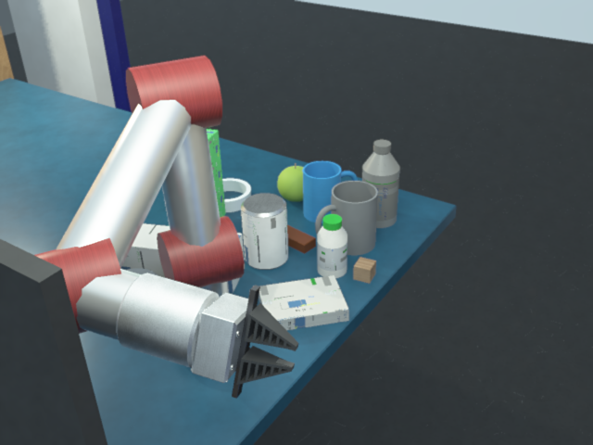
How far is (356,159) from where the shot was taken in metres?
3.424

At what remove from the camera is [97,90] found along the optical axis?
2.362 metres

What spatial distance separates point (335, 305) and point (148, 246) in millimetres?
312

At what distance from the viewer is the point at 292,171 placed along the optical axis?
1273 millimetres

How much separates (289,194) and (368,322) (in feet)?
3.898

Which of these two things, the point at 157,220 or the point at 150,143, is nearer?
the point at 150,143

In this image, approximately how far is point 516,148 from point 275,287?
2.761 meters

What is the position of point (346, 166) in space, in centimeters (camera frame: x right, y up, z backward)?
(25.0, 28.2, -336.6)

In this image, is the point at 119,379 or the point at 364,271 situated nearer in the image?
the point at 119,379

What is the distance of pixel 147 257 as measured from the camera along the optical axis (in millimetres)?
1066

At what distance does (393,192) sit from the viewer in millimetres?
1187

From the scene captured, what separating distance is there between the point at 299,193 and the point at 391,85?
3.198m

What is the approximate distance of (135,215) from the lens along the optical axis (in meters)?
0.702

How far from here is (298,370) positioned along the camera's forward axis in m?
0.918

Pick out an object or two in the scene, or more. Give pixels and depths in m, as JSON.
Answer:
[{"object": "block", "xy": [364, 270], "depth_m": 1.069}, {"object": "box", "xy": [305, 302], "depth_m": 1.006}]

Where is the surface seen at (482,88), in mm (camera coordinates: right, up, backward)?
(1173, 845, -4221)

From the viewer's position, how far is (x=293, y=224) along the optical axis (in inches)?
48.63

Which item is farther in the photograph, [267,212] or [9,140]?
[9,140]
